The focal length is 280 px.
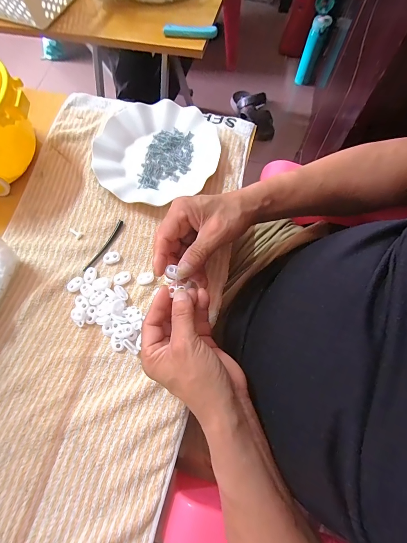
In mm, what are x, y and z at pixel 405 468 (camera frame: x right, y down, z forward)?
(123, 123, 177)

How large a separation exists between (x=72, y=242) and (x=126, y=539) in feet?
1.124

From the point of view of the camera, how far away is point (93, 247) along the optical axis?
371mm

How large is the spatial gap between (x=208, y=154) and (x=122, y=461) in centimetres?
40.7

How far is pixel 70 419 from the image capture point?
0.948 ft

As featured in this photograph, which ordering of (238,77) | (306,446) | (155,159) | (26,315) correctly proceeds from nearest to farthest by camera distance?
(306,446) < (26,315) < (155,159) < (238,77)

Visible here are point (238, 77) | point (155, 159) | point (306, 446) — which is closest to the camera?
point (306, 446)

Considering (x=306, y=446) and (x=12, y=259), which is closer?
(x=306, y=446)

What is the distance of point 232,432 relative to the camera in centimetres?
22.5

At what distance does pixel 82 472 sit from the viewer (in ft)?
0.890

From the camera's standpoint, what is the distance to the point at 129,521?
255 mm

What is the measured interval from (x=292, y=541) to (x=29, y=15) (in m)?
0.882

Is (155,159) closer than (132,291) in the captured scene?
No

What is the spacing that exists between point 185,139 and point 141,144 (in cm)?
6.8

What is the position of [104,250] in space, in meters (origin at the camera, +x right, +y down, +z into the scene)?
(-0.138, -0.028, 0.370)

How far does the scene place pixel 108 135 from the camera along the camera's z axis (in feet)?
1.383

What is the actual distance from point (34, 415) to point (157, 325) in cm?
18.1

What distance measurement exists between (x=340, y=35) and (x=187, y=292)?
1.253m

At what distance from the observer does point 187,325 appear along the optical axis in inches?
9.87

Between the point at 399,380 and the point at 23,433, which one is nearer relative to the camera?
the point at 399,380

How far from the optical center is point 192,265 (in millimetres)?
295

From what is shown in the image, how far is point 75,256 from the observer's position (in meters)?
0.365

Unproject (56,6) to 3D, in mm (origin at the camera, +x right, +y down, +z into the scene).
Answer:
(-298, -526, 559)
